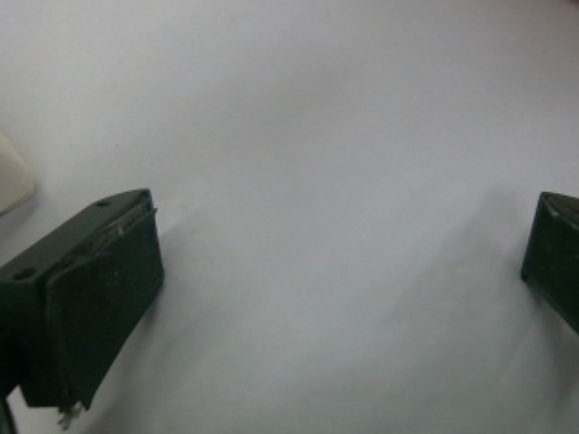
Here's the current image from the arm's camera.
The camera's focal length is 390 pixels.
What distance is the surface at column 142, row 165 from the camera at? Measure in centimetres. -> about 11.4 cm
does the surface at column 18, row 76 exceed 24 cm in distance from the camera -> no
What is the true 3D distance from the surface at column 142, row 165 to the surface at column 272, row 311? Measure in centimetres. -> about 5.6 cm
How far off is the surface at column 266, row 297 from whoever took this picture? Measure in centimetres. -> about 9.7 cm
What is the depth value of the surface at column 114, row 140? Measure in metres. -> about 0.117 m
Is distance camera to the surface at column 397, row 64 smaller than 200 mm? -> yes
